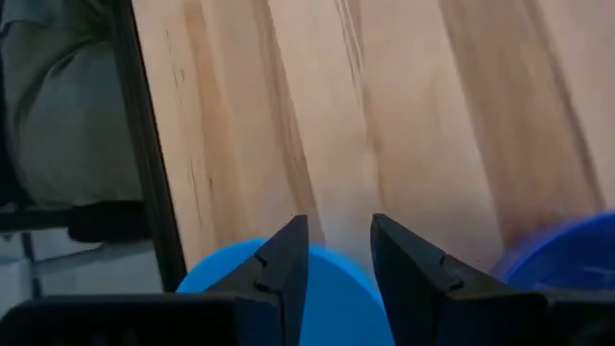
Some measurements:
### Tell me whether the blue bowl located at column 562, row 259 is left or right of the end effector. Reply in plain English.
Right, that's it.

### From where this photo was taken, how far away is the blue bowl located at column 562, row 259, in cm? Reply in plain English.
14.1 centimeters, roughly.

